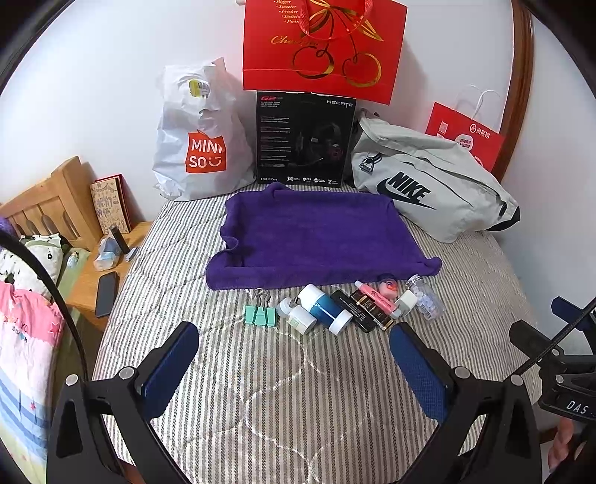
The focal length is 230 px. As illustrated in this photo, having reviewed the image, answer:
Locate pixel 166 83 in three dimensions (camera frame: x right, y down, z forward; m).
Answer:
(-0.244, -0.332, 0.285)

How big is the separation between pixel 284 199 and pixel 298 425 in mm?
402

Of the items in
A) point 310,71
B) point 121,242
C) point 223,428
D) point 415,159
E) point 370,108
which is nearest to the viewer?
point 223,428

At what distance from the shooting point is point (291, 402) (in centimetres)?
23.4

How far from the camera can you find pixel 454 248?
435 millimetres

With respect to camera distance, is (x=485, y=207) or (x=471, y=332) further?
(x=485, y=207)

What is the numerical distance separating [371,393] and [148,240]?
47.5 cm

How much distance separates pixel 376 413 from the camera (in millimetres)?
222

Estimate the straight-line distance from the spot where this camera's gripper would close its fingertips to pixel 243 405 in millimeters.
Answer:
181

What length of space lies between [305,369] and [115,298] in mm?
548

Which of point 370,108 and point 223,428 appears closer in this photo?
point 223,428

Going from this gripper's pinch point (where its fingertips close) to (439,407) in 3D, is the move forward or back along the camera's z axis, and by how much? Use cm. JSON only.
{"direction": "back", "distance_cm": 7.4}

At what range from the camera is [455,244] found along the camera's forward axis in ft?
1.46

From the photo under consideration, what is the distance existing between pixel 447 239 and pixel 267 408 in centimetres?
48.1

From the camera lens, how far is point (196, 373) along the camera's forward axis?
24.7 centimetres

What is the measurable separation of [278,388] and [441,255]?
15.95 inches

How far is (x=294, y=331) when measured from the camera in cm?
30.1

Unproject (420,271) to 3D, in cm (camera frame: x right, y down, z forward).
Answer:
(21.2, 2.3, 34.5)

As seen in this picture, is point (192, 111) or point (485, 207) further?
point (485, 207)

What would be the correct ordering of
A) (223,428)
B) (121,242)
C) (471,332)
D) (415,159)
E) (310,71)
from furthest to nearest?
(121,242), (415,159), (310,71), (471,332), (223,428)

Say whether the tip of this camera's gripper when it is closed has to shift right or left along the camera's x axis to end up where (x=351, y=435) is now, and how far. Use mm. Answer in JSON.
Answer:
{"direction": "right", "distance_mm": 67}

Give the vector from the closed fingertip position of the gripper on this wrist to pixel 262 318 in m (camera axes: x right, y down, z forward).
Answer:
(-0.044, 0.048, 0.172)

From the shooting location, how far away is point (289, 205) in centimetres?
46.7

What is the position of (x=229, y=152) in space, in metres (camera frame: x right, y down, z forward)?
(-0.128, -0.207, 0.399)

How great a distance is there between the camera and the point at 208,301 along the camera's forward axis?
0.32m

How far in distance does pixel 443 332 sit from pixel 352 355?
163mm

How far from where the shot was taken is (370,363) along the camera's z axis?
0.881 feet
